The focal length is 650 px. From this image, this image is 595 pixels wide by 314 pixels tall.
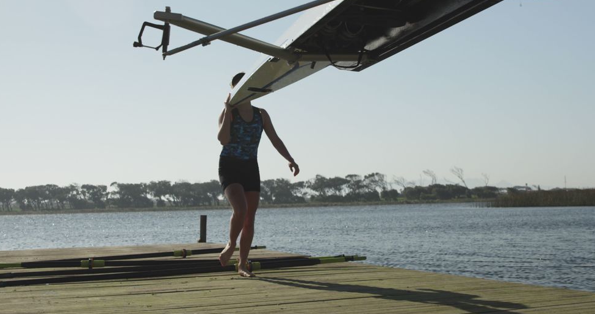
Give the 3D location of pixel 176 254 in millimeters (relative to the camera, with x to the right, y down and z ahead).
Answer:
(-1565, 1264, 8327)

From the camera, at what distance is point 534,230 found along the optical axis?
32586 mm

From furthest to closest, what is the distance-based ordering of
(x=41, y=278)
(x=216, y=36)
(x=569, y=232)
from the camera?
(x=569, y=232) → (x=41, y=278) → (x=216, y=36)

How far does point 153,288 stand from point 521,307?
3024mm

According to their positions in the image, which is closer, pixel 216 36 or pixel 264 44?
pixel 216 36

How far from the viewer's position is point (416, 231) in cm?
3499

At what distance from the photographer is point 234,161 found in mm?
6104

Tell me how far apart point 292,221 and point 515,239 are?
4134 centimetres

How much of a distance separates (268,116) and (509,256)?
47.4 feet

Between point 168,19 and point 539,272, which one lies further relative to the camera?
point 539,272

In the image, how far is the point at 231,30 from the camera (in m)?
3.79

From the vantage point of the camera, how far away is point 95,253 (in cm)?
1030

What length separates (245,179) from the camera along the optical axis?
20.1 feet

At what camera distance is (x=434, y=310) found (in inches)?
164

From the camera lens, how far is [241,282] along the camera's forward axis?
5.85 m

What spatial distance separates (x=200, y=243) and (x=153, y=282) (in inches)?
274

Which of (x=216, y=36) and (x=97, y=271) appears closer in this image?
(x=216, y=36)

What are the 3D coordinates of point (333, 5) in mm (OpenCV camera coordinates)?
(215, -910, 3877)

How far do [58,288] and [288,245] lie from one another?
73.4ft

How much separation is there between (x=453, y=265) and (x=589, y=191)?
40.8m

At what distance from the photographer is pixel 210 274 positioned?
6.63 metres

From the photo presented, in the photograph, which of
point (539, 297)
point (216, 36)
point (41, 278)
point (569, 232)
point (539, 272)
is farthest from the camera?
point (569, 232)

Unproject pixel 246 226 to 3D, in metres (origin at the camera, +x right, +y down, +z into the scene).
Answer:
(-0.50, 0.68, 6.27)
